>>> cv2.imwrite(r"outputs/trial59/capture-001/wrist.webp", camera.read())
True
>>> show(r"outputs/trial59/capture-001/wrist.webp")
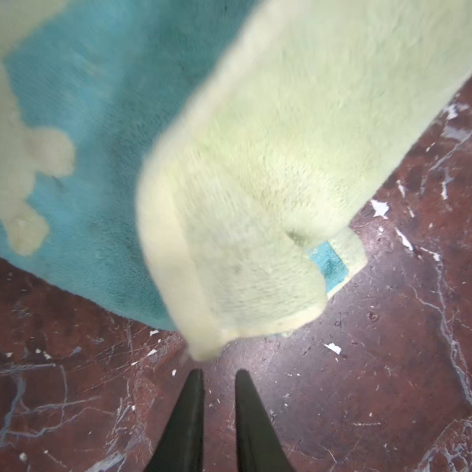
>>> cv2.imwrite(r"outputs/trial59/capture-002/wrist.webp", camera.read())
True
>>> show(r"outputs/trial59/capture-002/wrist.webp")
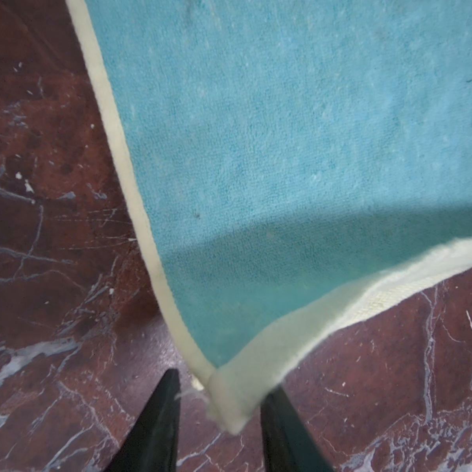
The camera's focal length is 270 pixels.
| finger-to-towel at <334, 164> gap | 11.4 centimeters |
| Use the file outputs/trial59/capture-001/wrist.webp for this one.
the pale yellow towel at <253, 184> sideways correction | 1.3 centimeters to the right |
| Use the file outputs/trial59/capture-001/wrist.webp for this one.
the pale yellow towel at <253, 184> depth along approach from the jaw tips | 3.7 centimeters |
